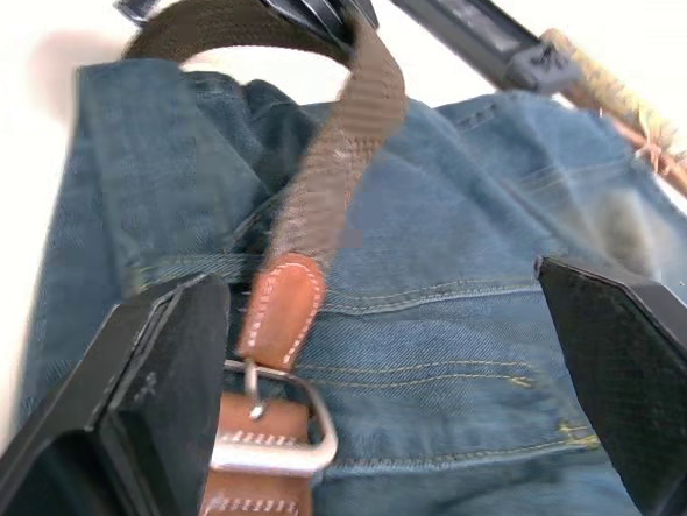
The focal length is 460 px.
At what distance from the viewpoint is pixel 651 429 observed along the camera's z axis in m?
0.065

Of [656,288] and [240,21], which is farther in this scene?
[240,21]

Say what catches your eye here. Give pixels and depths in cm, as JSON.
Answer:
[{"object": "square silver buckle", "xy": [268, 428], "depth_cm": 12.2}, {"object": "braided belt", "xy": [347, 138], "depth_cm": 15.0}]

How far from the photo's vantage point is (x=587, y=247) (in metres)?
0.279

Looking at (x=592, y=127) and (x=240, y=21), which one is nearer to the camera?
(x=240, y=21)

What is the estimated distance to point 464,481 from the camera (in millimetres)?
152

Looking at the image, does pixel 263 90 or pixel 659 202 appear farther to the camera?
pixel 659 202

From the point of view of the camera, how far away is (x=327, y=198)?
0.469 ft

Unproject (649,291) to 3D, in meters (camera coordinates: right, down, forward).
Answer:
(0.049, 0.005, 0.072)

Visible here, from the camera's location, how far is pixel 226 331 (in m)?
0.102

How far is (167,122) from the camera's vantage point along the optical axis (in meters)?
0.202

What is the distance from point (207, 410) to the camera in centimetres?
8.0

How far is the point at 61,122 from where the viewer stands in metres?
0.194

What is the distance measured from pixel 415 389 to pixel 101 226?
128 millimetres

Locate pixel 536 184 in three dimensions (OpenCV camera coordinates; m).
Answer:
(0.130, -0.050, 0.306)

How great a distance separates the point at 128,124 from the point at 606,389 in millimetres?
198

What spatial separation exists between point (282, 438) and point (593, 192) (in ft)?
1.007
